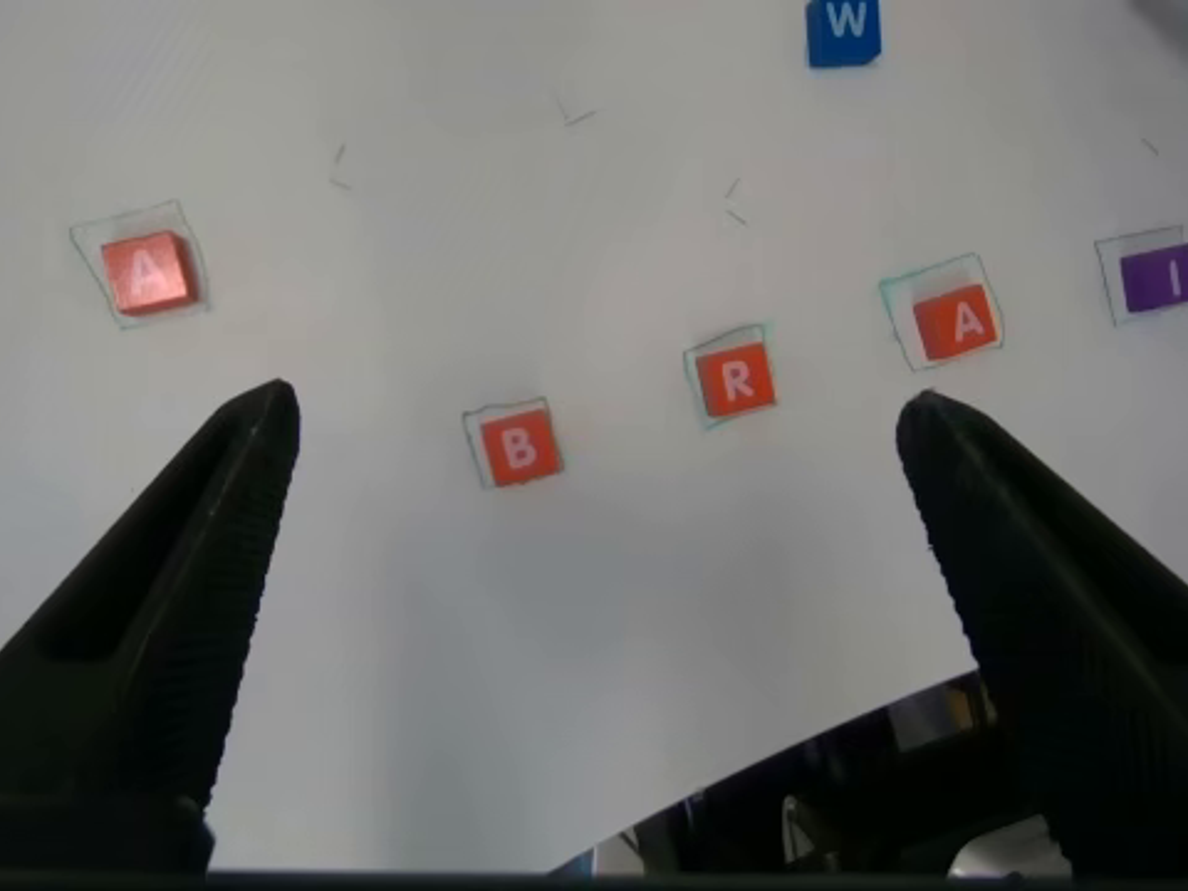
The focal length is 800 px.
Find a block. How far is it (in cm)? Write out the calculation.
Pixel: (832, 45)
Endpoints: (808, 34), (879, 34)
Span in the image = 879 - 808 = 71 px
True span ≈ 3.5 cm
Depth = focal length × true span / span in the image = 800 × 3.5 / 71 = 39.4 cm
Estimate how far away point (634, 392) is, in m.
0.38
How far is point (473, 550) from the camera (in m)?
0.38
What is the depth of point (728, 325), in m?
0.39
